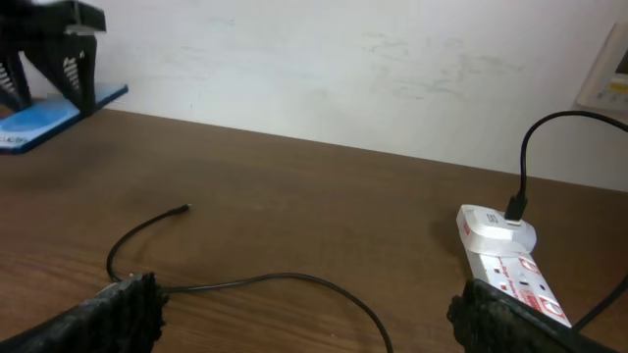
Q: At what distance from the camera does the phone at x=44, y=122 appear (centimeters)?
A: ~32.1 cm
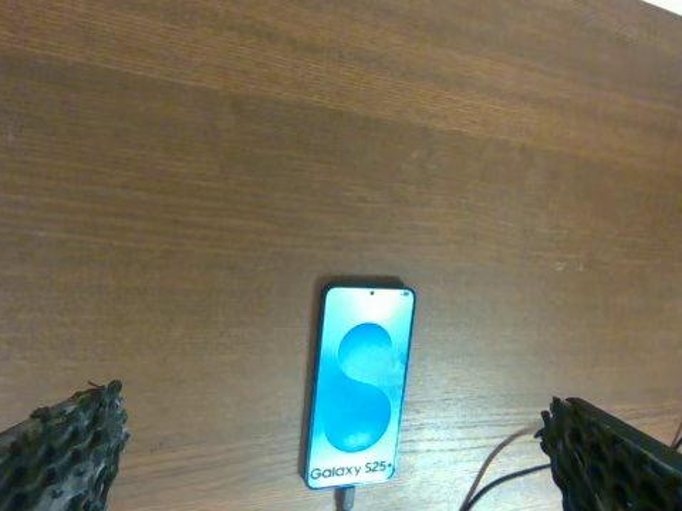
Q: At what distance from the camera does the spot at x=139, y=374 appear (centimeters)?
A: ~29.7 cm
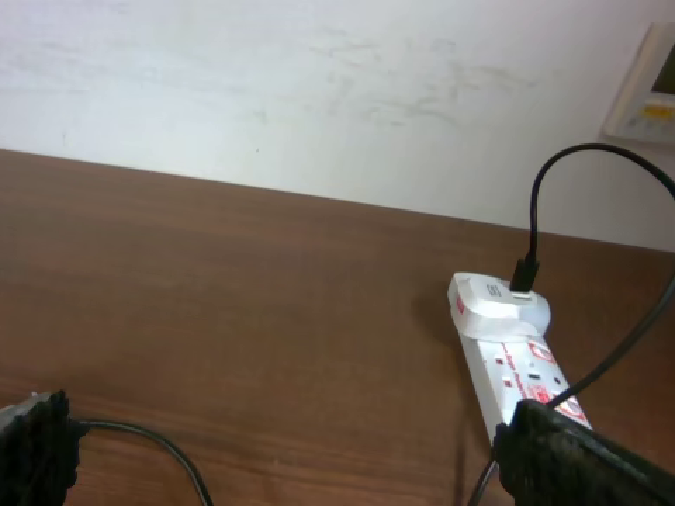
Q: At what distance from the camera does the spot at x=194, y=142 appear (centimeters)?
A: ~59.2 cm
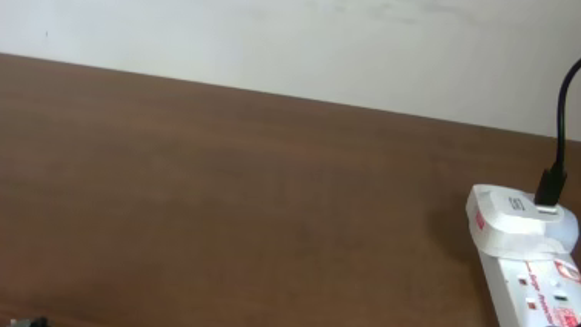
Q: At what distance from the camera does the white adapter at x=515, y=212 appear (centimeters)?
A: ~35.0 cm
